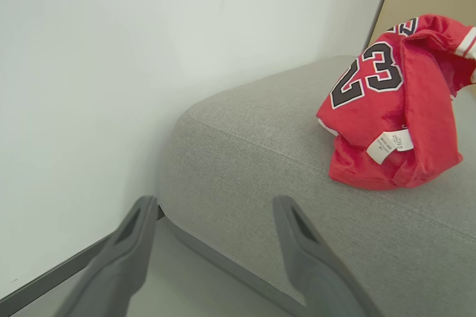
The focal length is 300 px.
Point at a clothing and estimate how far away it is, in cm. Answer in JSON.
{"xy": [395, 105], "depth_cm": 34.1}
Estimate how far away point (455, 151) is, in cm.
32.2
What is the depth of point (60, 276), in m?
0.546
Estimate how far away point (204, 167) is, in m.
0.477
